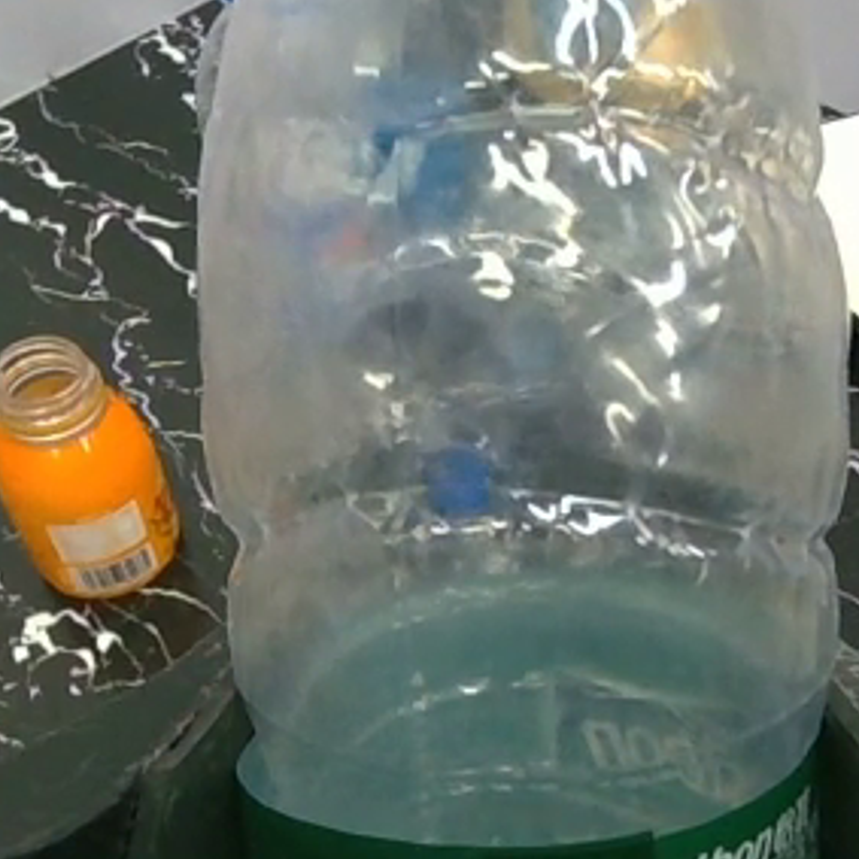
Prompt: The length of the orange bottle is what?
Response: about 11.4 centimetres

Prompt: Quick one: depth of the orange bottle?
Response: about 45.2 centimetres

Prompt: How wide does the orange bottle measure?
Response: about 6.2 centimetres

